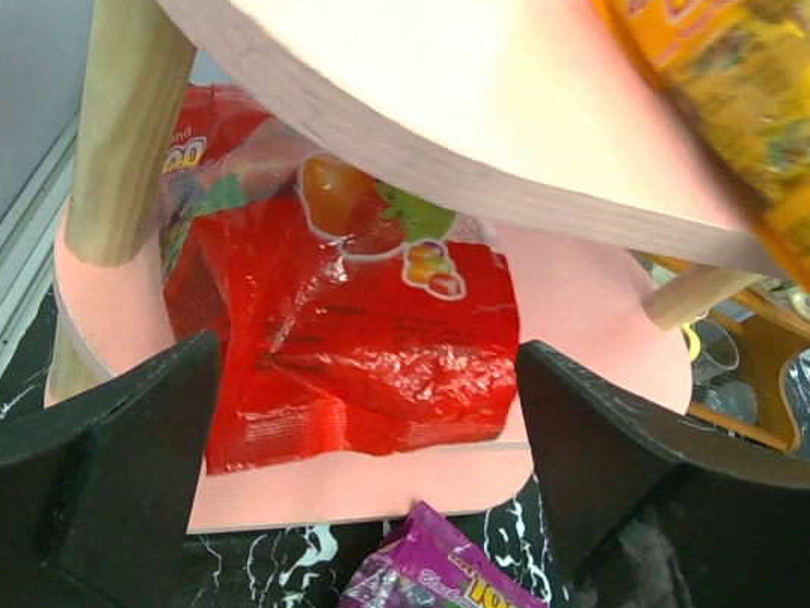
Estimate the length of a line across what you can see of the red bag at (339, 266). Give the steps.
Actual size ≈ 13.4 cm
Edges: (167, 286), (491, 250)
Size in pixels = √((491 − 167)² + (286 − 250)²) = 326 px
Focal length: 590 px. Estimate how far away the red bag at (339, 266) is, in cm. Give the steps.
Distance = focal length × actual size / size in pixels = 590 × 13.4 / 326 = 24.3 cm
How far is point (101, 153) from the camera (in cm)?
19.5
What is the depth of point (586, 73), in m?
0.158
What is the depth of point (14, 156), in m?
0.453
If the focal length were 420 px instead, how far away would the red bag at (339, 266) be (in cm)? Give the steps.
Distance = focal length × actual size / size in pixels = 420 × 13.4 / 326 = 17.3 cm
